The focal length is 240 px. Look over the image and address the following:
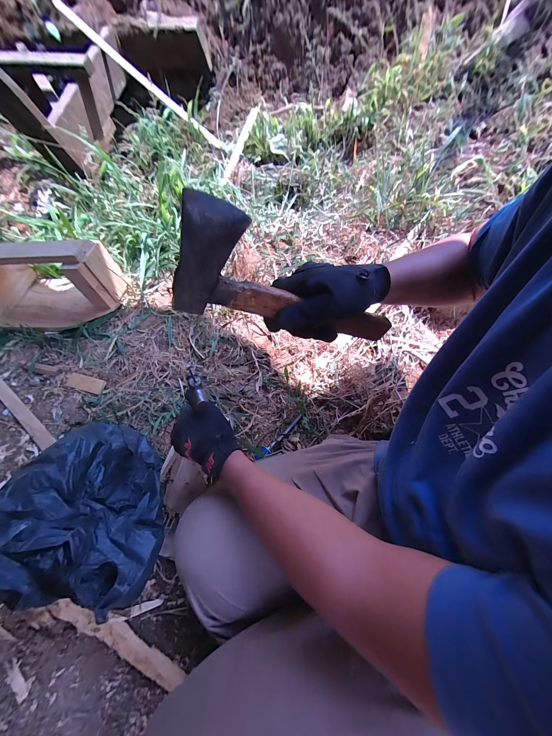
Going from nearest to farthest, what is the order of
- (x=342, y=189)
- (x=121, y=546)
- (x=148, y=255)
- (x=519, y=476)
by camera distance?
1. (x=519, y=476)
2. (x=121, y=546)
3. (x=148, y=255)
4. (x=342, y=189)

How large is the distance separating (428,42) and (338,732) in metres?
1.569

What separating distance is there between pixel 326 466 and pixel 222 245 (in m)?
0.364

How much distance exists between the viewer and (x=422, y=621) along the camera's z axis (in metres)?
0.192

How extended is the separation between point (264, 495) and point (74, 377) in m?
0.568

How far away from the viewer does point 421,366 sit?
2.019 ft

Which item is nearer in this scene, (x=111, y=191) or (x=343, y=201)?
(x=343, y=201)

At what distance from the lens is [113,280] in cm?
65.5

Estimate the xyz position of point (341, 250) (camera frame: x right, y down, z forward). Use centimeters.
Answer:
(17.6, -31.7, 65.3)

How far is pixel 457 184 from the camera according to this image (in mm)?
677

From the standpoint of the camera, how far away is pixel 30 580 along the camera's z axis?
0.324 m

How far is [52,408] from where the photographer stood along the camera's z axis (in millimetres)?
570

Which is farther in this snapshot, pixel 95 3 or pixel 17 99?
pixel 95 3

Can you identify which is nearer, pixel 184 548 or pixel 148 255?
pixel 184 548

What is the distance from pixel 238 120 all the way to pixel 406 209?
83.9cm

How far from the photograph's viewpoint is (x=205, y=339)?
0.604 metres

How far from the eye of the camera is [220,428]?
0.389 meters

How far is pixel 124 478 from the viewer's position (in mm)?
445

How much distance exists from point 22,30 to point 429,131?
1806mm

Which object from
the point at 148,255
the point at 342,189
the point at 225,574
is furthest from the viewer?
the point at 342,189

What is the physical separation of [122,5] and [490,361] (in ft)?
6.444

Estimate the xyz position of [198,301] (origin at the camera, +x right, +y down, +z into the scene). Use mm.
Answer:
(-82, -70, 257)

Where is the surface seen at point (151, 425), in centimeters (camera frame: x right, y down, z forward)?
(-27.0, 12.5, 52.8)
